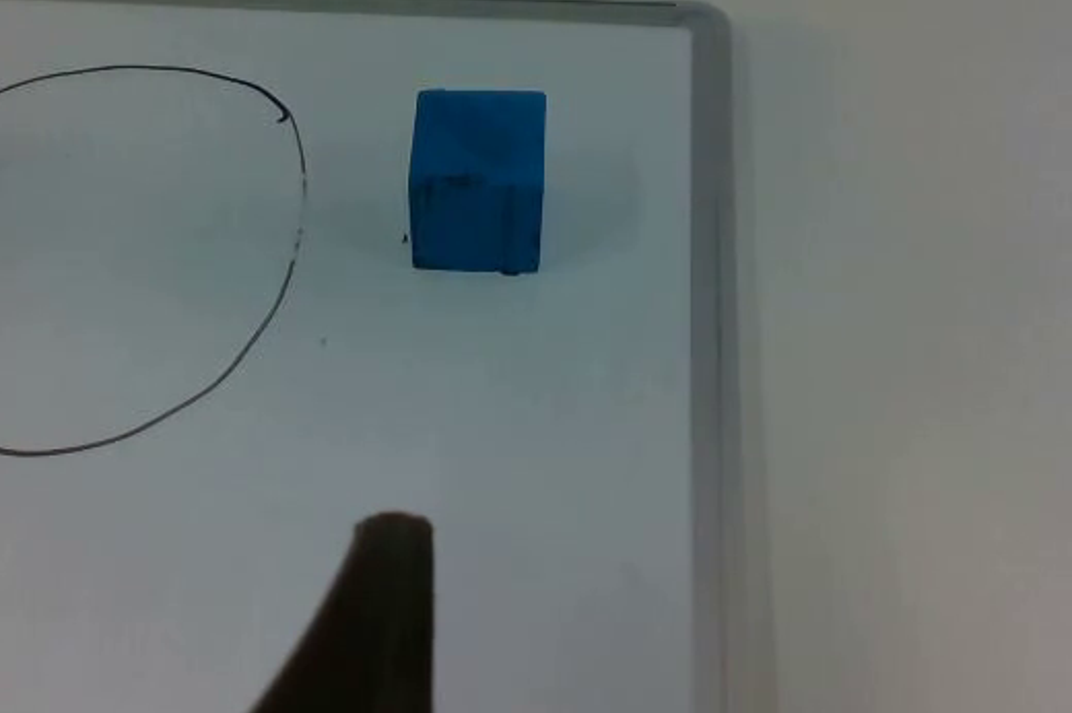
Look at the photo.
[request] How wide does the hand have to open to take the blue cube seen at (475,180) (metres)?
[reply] approximately 0.047 metres
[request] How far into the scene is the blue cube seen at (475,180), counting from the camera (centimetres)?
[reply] approximately 43.6 centimetres
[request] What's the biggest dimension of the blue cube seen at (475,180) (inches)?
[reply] approximately 2.6 inches
